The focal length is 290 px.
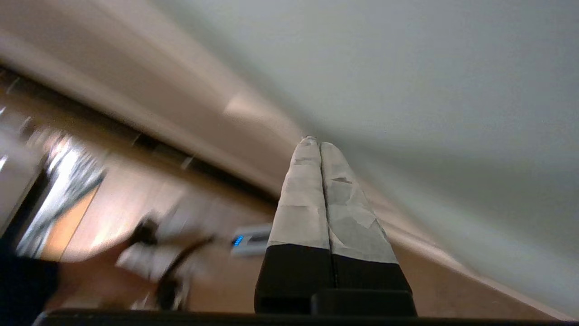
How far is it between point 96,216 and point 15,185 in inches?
64.32

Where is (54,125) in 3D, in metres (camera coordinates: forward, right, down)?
(0.698, -0.578, -0.096)

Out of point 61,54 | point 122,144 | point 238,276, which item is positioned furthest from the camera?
point 238,276

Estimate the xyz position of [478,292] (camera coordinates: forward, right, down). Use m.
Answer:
(0.740, 0.482, 0.327)

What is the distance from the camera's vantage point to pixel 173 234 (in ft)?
5.19

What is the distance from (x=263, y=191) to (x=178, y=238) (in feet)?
2.11

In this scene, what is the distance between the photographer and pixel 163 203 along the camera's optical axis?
176.0 cm

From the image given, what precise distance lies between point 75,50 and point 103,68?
55 millimetres

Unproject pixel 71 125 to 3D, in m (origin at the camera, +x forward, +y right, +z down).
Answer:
(0.726, -0.556, -0.101)

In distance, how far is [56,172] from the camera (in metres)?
3.25

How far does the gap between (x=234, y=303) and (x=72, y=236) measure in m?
1.78

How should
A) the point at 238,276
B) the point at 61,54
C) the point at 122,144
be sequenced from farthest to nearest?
the point at 238,276 > the point at 122,144 > the point at 61,54

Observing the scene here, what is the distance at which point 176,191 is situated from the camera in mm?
1714

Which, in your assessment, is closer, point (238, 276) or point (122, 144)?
point (122, 144)

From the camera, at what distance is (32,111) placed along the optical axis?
66.4 cm

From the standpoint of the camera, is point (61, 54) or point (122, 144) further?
point (122, 144)

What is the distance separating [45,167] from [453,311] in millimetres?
4171

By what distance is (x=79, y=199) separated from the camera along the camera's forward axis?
250.1 centimetres

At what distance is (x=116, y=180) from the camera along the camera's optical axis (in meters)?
2.28

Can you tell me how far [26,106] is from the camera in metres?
0.66

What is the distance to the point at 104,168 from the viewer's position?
252.4 cm

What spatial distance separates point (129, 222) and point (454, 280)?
1.87 metres
